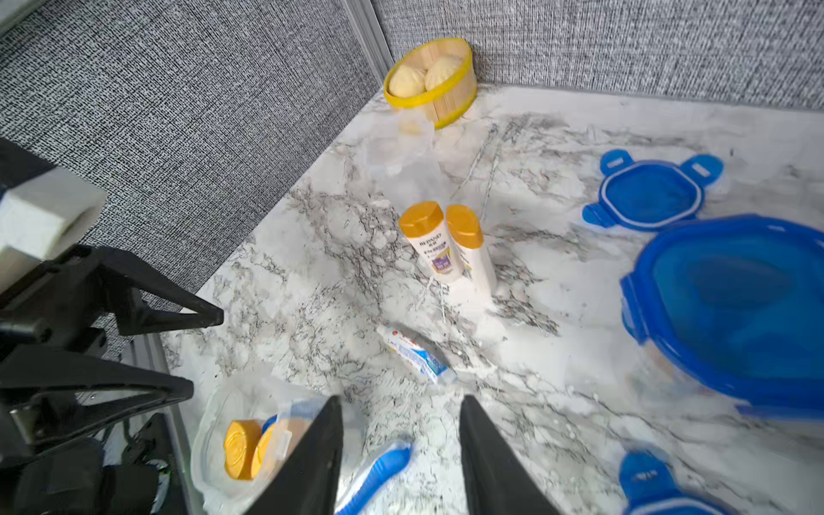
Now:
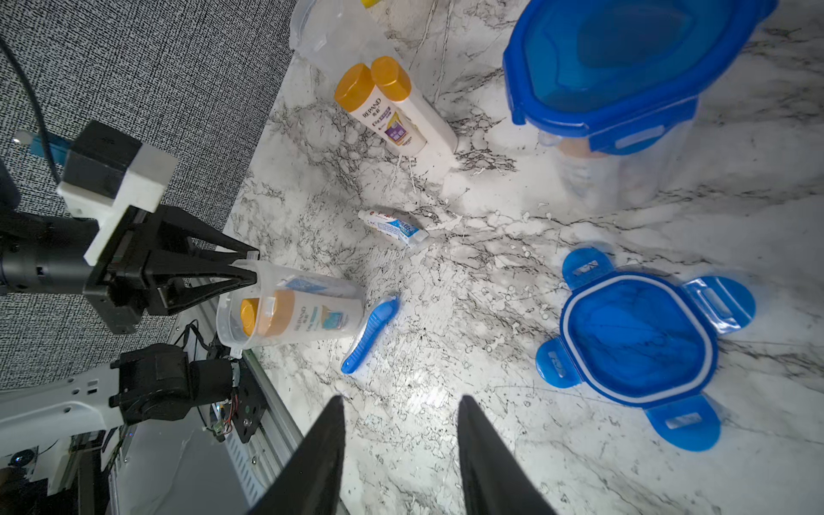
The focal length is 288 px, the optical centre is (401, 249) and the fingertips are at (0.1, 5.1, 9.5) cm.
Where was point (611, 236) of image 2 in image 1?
[667, 443]
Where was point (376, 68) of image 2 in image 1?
[452, 213]
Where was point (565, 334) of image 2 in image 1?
out of view
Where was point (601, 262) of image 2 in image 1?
[661, 474]
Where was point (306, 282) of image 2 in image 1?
[311, 405]
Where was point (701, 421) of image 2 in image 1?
out of view
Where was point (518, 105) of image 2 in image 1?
[651, 326]
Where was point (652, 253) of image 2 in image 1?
[715, 478]
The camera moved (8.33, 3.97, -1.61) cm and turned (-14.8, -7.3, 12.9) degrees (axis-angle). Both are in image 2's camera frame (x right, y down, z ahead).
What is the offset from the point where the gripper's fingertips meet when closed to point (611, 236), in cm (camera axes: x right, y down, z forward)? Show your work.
In image 1: (667, 443)
Lens distortion: small
Without the rotation = (667, 443) rotated by (14.8, 7.3, -12.9) degrees = (739, 302)
Disparity in x = 739 − 611 = 128 px
Pixels from centre = 739 − 401 = 338 px
Depth = (focal length × move right − pixels from centre × move ahead) / disparity = (288 × 8.33 − 338 × (-1.61)) / 128 = (2399.04 − (-544.18)) / 128 = 2943.22 / 128 = 23.0 cm
Right of the camera = (x − centre x) × depth / focal length = (611 − 401) × 23.0 / 288 = 16.8 cm
Down from the camera = (y − centre y) × depth / focal length = (236 − 249) × 23.0 / 288 = -1.0 cm
Offset = (right, down, depth) − fingertips = (16.8, -1.0, 23.0) − (0.1, 5.1, 9.5) = (16.7, -6.1, 13.5) cm
Between the fingers? no
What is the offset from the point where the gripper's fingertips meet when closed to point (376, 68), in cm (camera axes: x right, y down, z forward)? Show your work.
In image 1: (452, 213)
Lens distortion: small
Without the rotation = (452, 213) rotated by (14.8, 7.3, -12.9) degrees = (477, 115)
Disparity in x = 477 − 376 = 101 px
Pixels from centre = 477 − 401 = 76 px
Depth = (focal length × move right − pixels from centre × move ahead) / disparity = (288 × 8.33 − 76 × (-1.61)) / 101 = (2399.04 − (-122.36)) / 101 = 2521.4 / 101 = 25.0 cm
Right of the camera ≈ -2.2 cm
Down from the camera ≈ -14.7 cm
Offset = (right, down, depth) − fingertips = (-2.2, -14.7, 25.0) − (0.1, 5.1, 9.5) = (-2.3, -19.8, 15.5) cm
Between the fingers? no
